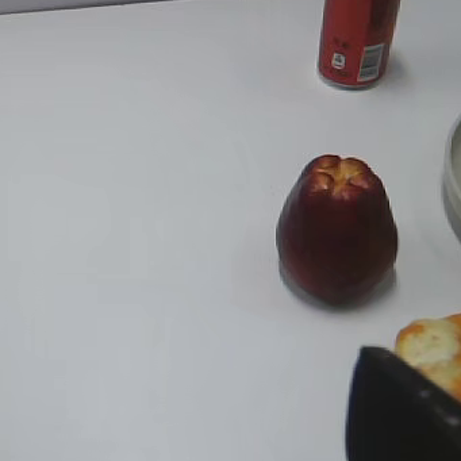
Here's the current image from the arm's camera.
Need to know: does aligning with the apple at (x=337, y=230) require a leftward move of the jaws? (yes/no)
no
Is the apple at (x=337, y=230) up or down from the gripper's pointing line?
down
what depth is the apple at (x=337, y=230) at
around 14.6 in
